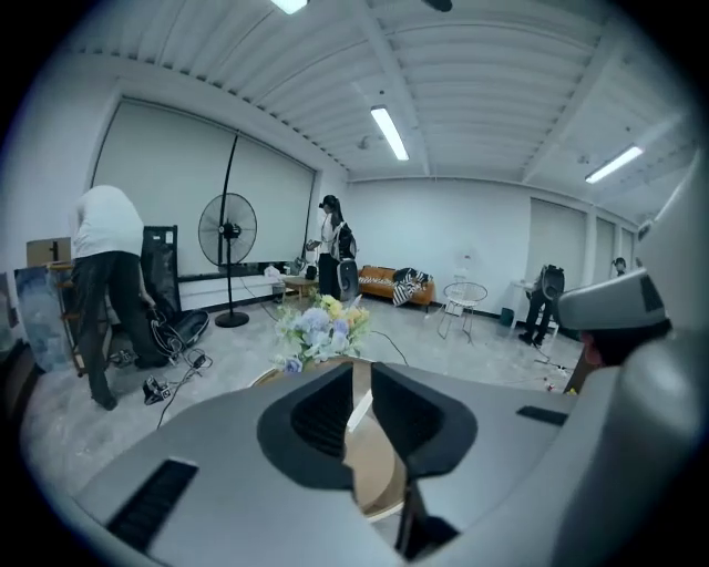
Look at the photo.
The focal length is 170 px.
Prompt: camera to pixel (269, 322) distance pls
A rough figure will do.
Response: around 1.8 m

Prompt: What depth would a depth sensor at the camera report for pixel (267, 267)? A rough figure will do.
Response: around 2.6 m

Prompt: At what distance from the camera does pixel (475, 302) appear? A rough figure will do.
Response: around 1.8 m

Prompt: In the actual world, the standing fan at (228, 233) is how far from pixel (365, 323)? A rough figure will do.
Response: around 1.8 m

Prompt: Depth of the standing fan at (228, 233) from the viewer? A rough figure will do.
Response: around 1.4 m

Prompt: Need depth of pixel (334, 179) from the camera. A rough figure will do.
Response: around 3.2 m

